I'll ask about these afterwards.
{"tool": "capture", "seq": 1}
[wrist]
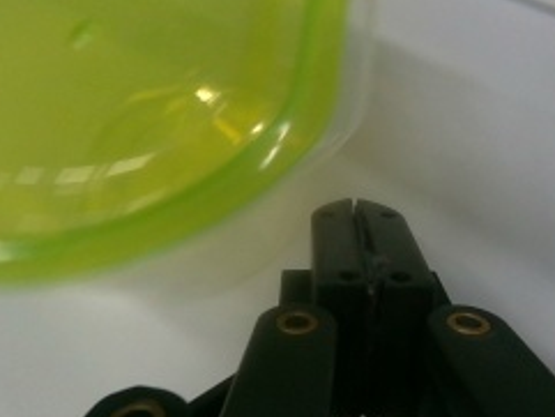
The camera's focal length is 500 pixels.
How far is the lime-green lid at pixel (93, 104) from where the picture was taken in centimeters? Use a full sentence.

The camera's distance to the lime-green lid at pixel (93, 104) comes out to 16.5 centimeters.

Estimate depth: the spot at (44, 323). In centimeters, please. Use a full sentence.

The spot at (44, 323) appears at a camera distance of 13.8 centimeters.

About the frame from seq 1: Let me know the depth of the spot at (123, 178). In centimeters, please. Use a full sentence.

The camera is separated from the spot at (123, 178) by 14.0 centimeters.

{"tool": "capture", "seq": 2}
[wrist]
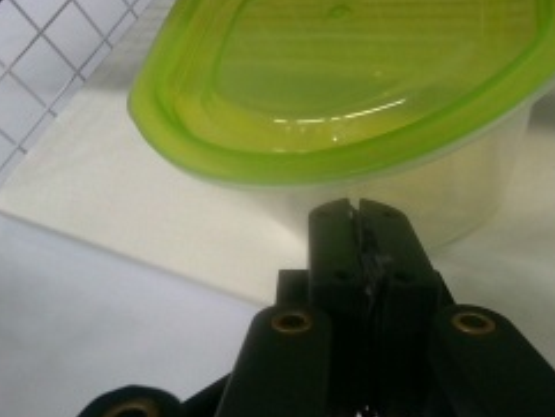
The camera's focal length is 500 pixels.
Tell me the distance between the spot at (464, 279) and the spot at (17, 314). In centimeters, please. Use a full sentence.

As the crow flies, the spot at (464, 279) to the spot at (17, 314) is 17.8 centimeters.

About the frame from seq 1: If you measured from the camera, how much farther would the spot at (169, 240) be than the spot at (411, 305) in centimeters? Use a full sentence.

Seen from the camera, the spot at (169, 240) lies further off than the spot at (411, 305) by about 5.1 centimeters.

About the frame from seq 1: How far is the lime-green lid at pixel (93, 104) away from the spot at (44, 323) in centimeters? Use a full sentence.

From the lime-green lid at pixel (93, 104) to the spot at (44, 323) it is 7.0 centimeters.

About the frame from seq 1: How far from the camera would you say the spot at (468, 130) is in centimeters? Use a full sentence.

The distance between the lens and the spot at (468, 130) is 14.2 centimeters.

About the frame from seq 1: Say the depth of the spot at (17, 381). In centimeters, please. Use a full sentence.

Seen from the camera, the spot at (17, 381) lies at a depth of 13.2 centimeters.

